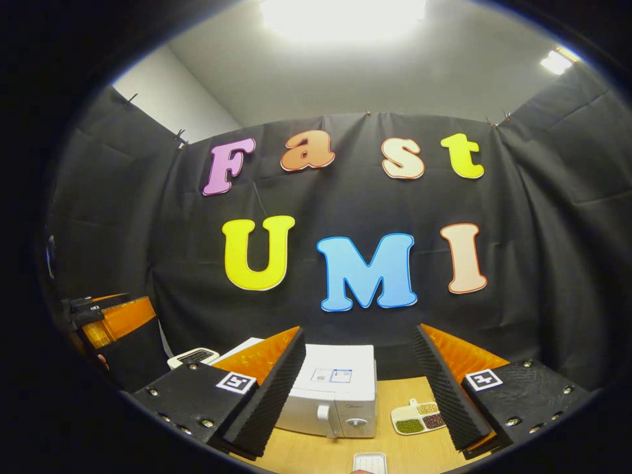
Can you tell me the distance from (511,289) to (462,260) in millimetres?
271

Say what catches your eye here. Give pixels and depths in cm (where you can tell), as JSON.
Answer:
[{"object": "white toaster", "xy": [193, 357]}, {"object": "small white tray", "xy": [370, 463]}, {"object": "white microwave", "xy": [330, 392], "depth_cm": 30.8}, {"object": "wooden table", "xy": [323, 455]}]

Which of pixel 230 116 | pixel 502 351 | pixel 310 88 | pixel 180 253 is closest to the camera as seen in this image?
pixel 502 351

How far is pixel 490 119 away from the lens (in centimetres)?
73.6

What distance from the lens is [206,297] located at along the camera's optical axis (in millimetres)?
763

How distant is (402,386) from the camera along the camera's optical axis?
50.5cm

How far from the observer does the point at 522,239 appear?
0.52 metres

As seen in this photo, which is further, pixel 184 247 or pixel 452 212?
pixel 184 247

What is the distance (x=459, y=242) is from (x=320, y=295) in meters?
0.56

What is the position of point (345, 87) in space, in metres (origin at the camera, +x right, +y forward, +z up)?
(0.170, 1.440, 1.552)

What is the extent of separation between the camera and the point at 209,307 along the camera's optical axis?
754mm

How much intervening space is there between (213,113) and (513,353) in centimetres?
293.6

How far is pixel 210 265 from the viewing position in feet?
2.56

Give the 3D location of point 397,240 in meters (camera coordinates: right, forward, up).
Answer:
(0.285, 0.694, -0.014)

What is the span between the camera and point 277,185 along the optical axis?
2.640 feet

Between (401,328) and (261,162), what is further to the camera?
(261,162)

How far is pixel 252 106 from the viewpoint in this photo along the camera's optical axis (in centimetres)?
169.4

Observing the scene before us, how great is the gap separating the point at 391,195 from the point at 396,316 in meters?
0.50
